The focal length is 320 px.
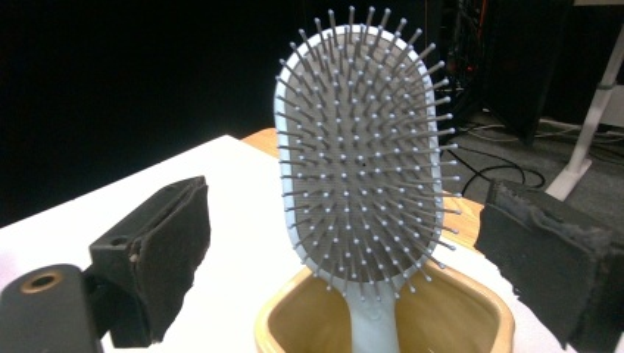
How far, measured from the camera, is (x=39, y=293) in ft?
0.179

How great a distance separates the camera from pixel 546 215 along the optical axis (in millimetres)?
65

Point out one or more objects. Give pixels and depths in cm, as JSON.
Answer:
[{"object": "pale blue hairbrush", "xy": [364, 168], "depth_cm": 12.6}]

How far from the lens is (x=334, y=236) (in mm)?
130

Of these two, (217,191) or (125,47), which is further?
(125,47)

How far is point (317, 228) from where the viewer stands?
0.132 metres

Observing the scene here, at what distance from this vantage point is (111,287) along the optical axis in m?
0.061

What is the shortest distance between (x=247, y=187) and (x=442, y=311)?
0.308m

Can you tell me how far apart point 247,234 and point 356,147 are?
0.246 meters

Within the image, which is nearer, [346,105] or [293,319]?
[346,105]

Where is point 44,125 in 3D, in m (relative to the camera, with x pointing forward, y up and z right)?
(0.614, 0.097, -0.516)

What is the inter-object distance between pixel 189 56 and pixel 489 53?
1620 millimetres

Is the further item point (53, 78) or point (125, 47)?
point (125, 47)

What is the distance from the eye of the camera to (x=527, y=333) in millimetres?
225

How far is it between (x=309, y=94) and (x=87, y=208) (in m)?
0.426

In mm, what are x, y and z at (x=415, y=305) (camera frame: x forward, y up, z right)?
(168, -68, 55)

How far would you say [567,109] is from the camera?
1.645m

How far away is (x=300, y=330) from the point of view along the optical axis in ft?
0.503
